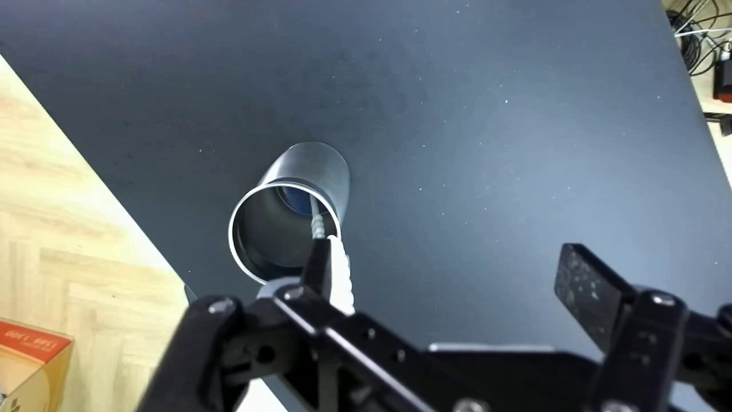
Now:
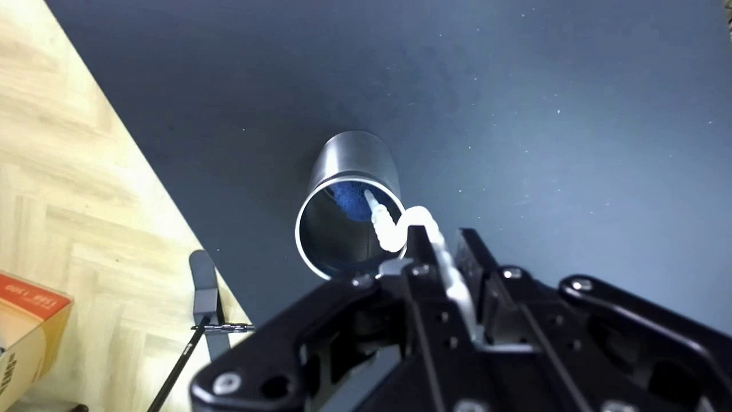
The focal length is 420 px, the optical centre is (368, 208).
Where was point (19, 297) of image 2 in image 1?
[19, 342]
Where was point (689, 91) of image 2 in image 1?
[633, 69]
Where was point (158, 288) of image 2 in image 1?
[156, 320]
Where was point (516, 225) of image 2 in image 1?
[480, 217]
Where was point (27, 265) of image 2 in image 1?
[25, 309]
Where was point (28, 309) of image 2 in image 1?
[28, 353]
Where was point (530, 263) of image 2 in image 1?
[500, 254]
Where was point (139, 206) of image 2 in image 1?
[130, 240]
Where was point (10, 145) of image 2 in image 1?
out of view
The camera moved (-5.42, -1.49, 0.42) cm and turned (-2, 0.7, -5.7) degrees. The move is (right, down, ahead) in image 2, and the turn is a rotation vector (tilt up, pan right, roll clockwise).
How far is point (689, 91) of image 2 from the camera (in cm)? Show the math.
Same point in image 1: (633, 69)
Lens distortion: small
With the camera's turn undone = (633, 69) rotated by (2, -0.7, 5.7) degrees = (642, 81)
Disparity in x = 642 - 689 = -47 px
Pixels from centre = 642 - 368 = 274 px
Depth = (focal length * move right - pixels from centre * move ahead) / disparity = (420 * (-5.42) - 274 * 0.42) / (-47) = (-2276.4 - 115.08) / (-47) = -2391.48 / (-47) = 50.9 cm
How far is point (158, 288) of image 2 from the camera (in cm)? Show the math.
Same point in image 1: (156, 320)
Lens distortion: small
With the camera's turn undone = (156, 320) rotated by (2, -0.7, 5.7) degrees = (142, 283)
Disparity in x = 142 - 158 = -16 px
Pixels from centre = 142 - 368 = -226 px
Depth = (focal length * move right - pixels from centre * move ahead) / disparity = (420 * (-5.42) - (-226) * 0.42) / (-16) = (-2276.4 - (-94.92)) / (-16) = -2181.48 / (-16) = 136.3 cm
